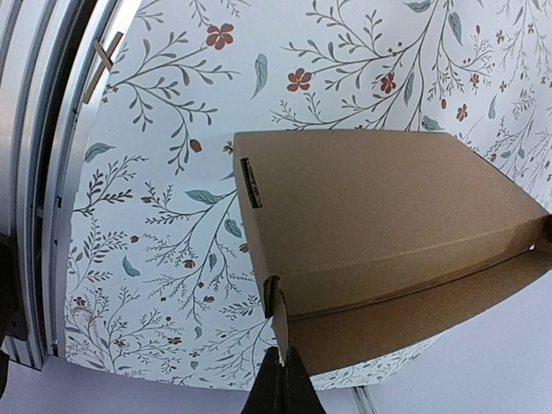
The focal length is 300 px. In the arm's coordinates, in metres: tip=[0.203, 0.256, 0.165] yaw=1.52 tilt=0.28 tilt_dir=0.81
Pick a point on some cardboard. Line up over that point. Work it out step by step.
Cardboard: pixel (388, 236)
Going straight down, the gripper lands at: (236, 177)
Error right in the image: about 0.053 m
Error up in the image: about 0.019 m (measured parallel to the ground, though from here the point appears below the landing spot)
Image right, in the arm's axes = (cos(yaw), sin(yaw)) = (cos(1.52), sin(1.52)) = (0.051, 0.999)
Image up, in the arm's axes = (-sin(yaw), cos(yaw)) = (-0.999, 0.051)
Move = error right * image right + error up * image up = 0.053 * (0.051, 0.999) + 0.019 * (-0.999, 0.051) = (-0.016, 0.054) m
New position = tip + move = (0.203, 0.256) + (-0.016, 0.054) = (0.187, 0.310) m
Length of the move = sqrt((-0.016)^2 + 0.054^2) = 0.056 m
Lined up to begin with (within 0.02 m)? 0.056 >= 0.02, so no
